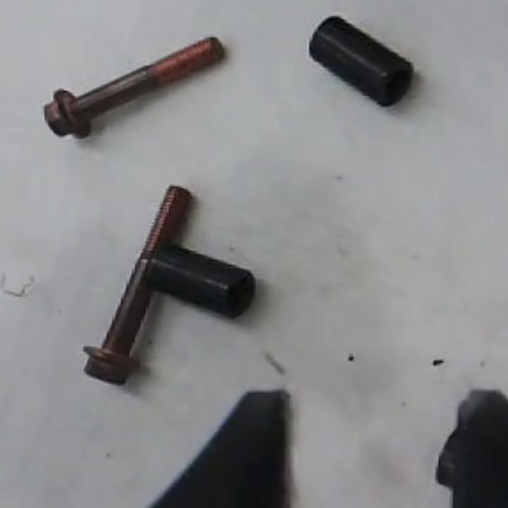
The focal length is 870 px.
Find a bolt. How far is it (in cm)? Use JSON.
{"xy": [68, 114], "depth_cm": 33.7}
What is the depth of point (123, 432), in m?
0.313
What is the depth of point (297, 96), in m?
0.319
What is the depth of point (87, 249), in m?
0.336
